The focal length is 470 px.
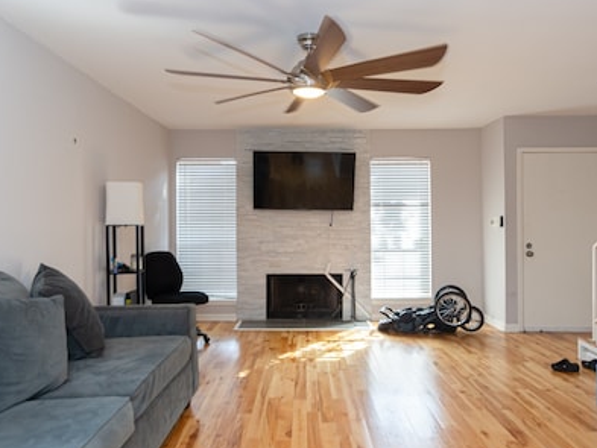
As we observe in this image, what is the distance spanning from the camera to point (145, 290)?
4.93 metres

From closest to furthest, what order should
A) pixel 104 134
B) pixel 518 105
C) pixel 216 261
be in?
pixel 104 134 < pixel 518 105 < pixel 216 261

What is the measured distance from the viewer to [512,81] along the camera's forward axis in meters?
4.11

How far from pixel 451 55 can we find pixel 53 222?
3.12m

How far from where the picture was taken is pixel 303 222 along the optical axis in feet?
20.2

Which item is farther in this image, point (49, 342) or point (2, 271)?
point (2, 271)

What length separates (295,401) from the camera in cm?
345

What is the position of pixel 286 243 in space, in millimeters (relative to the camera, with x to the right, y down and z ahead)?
(-155, 254, 6185)

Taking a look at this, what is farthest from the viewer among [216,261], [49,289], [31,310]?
[216,261]

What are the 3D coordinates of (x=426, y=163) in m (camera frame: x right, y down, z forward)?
(1.71, -0.82, 6.24)

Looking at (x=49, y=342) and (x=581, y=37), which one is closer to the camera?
(x=49, y=342)

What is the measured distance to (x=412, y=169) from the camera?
6.27m

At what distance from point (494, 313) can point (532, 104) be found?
8.42 feet

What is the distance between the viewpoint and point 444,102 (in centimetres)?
480

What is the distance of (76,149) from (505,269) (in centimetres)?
468

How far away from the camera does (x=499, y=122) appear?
559 centimetres

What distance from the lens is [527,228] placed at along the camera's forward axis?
546 cm

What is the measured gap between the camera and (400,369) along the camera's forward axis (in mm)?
4203

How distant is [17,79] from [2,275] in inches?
48.0

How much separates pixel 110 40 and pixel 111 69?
618 millimetres

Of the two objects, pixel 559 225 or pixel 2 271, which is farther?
pixel 559 225

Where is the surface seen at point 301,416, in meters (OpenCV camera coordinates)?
(0.02, 1.29, 3.18)

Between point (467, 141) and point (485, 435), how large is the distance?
421 cm
